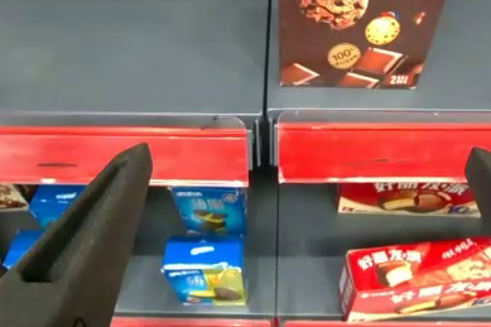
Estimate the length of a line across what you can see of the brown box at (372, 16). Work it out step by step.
Real span: about 9.0 cm
Edges: (279, 16), (439, 16)
Span in the image = 439 - 279 = 160 px
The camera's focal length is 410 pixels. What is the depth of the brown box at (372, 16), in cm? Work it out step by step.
Depth = focal length * real span / span in the image = 410 * 9.0 / 160 = 23.1 cm
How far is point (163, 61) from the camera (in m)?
0.299
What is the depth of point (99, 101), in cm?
27.4
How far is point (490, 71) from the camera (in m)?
0.288
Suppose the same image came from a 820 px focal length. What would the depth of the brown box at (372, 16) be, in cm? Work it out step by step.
Depth = focal length * real span / span in the image = 820 * 9.0 / 160 = 46.1 cm
